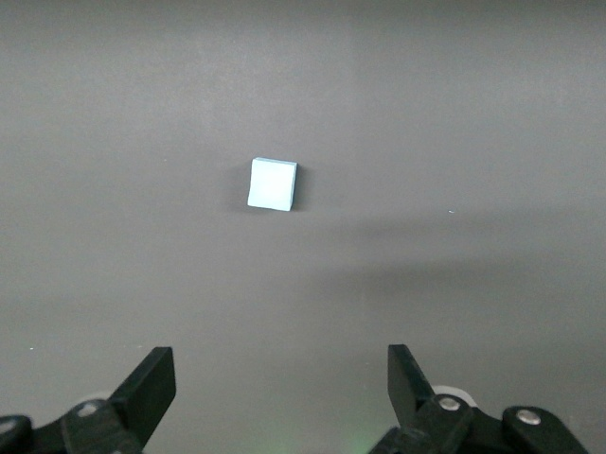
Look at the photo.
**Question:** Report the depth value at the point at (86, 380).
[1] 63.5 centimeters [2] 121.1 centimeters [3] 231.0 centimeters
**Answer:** 1

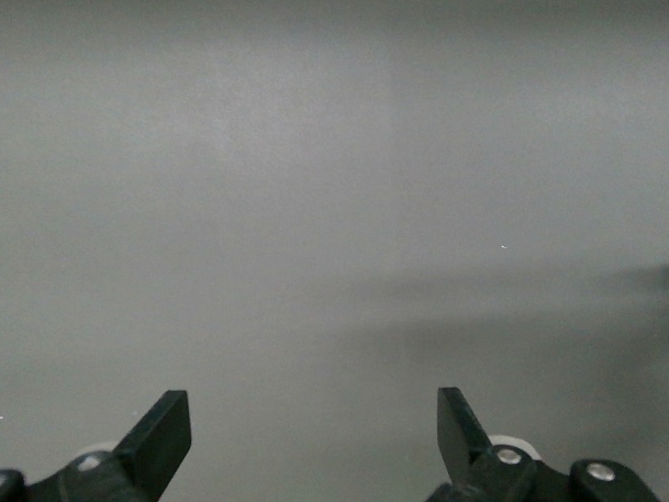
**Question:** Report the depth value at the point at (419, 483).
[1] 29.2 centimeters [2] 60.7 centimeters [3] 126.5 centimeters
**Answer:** 2

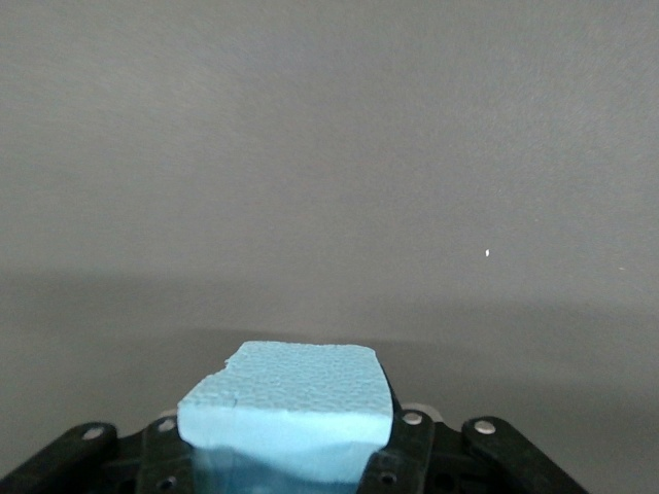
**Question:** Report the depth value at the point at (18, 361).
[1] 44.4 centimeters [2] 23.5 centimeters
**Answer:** 2

